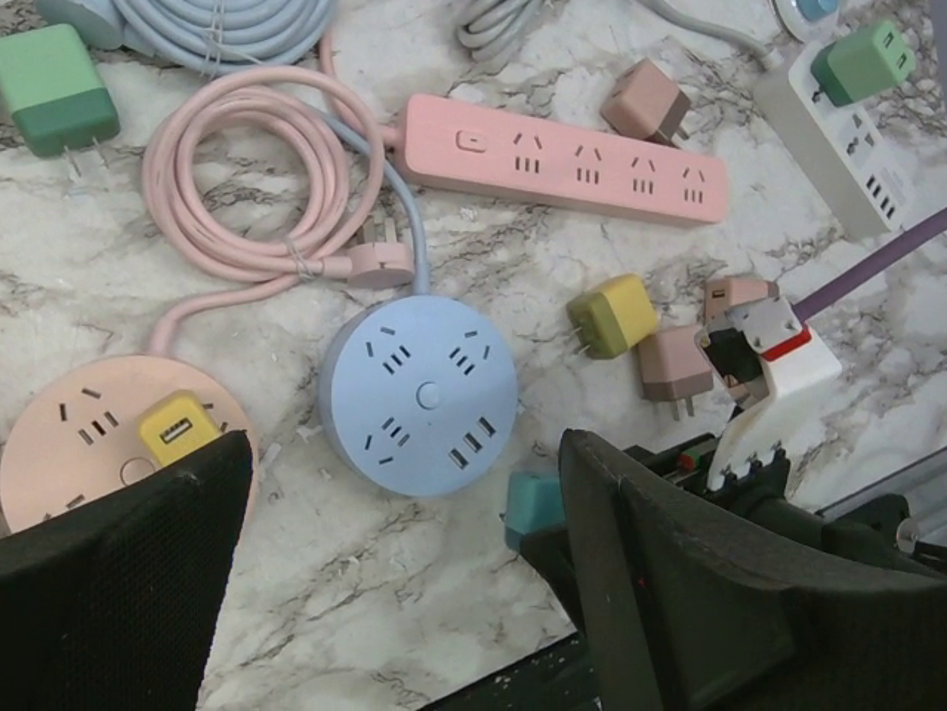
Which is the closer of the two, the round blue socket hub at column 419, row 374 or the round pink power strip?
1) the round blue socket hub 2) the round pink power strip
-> 2) the round pink power strip
